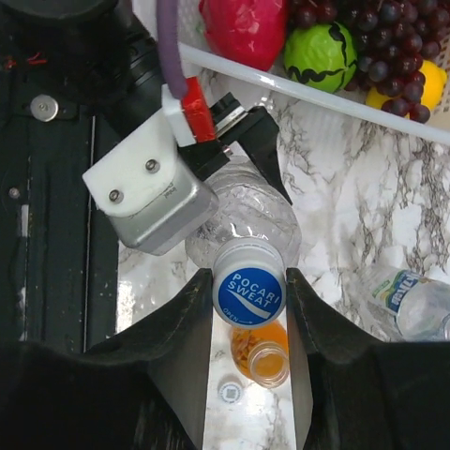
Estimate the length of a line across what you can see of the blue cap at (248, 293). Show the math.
True span ≈ 3.5 cm
Edge pixels: (248, 237), (248, 328)
Span in pixels = 328 - 237 = 91 px
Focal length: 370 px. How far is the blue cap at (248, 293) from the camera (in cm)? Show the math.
Depth = focal length * true span / span in pixels = 370 * 3.5 / 91 = 14.2 cm
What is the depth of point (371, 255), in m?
0.476
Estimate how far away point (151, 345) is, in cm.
7.5
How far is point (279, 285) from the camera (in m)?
0.136
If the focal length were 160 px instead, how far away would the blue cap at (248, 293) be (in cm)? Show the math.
Depth = focal length * true span / span in pixels = 160 * 3.5 / 91 = 6.2 cm
